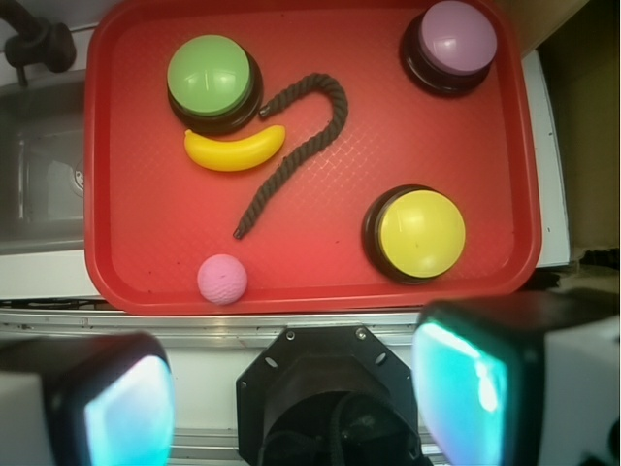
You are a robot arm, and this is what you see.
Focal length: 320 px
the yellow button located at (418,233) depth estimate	26.2 cm.
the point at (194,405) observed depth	28.8 cm.
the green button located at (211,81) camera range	27.1 cm.
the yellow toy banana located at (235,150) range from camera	28.8 cm.
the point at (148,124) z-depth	30.6 cm.
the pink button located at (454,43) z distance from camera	27.7 cm.
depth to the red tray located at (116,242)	30.2 cm.
